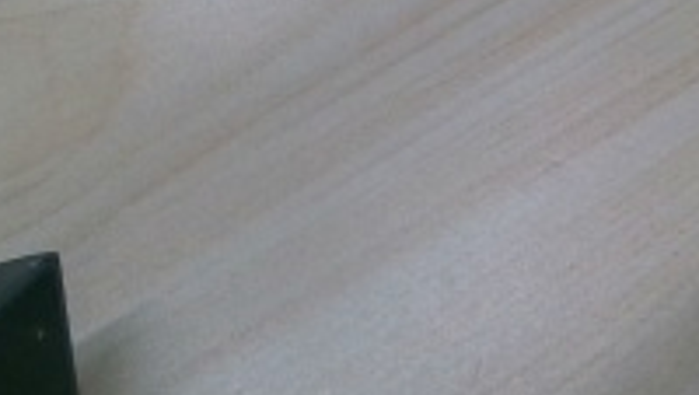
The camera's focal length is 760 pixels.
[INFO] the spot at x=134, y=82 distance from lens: 0.126 meters
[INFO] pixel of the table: x=351, y=78
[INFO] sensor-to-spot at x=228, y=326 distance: 0.106 meters
